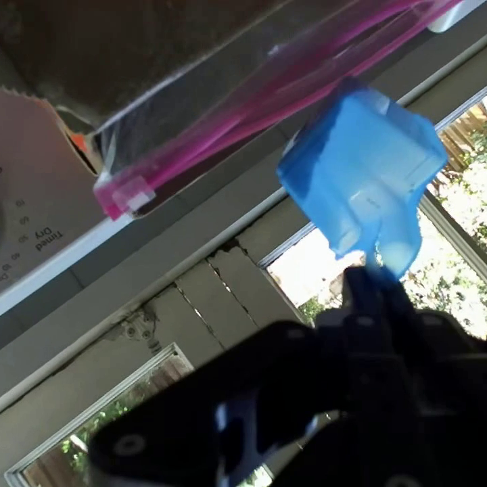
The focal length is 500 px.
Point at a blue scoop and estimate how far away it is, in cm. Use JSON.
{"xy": [364, 157], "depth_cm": 15.6}
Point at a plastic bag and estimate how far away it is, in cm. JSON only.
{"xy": [280, 99], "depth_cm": 22.6}
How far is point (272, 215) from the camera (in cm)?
66.2
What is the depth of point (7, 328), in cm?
61.3
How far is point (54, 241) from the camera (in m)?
0.37
